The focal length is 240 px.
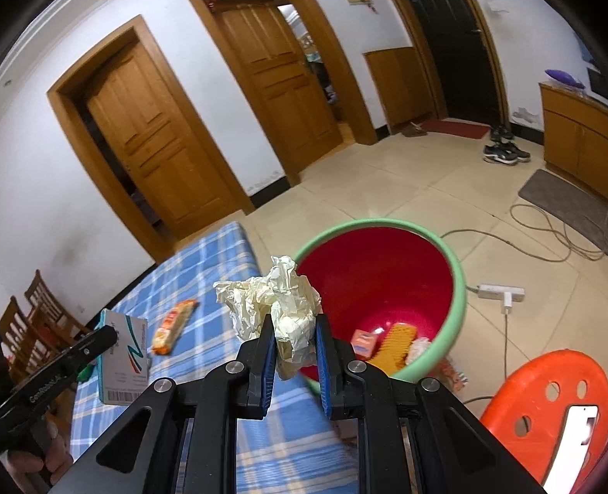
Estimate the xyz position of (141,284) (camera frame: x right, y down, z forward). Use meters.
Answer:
(-0.399, 0.087, 0.485)

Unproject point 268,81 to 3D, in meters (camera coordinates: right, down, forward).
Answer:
(-0.302, -1.454, 1.714)

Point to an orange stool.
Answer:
[555, 389]

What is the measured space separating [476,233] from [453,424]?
1.096 m

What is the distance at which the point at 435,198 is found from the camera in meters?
1.152

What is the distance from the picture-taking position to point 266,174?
72.99 inches

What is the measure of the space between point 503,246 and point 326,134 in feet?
6.562

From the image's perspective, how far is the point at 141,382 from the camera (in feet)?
0.508

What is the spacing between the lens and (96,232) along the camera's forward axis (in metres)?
1.412

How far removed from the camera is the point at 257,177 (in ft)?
6.025

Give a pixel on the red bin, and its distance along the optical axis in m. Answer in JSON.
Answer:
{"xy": [460, 289], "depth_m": 0.191}

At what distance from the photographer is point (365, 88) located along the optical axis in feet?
5.874

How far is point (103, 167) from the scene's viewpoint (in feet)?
4.348

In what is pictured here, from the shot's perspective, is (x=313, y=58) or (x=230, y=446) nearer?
(x=230, y=446)

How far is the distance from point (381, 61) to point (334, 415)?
250.4cm

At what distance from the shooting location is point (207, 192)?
195.8 cm

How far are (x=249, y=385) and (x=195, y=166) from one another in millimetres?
2085

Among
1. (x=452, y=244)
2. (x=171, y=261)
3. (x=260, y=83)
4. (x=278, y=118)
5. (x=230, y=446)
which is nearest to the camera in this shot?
(x=230, y=446)

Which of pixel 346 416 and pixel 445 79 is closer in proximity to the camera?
pixel 346 416
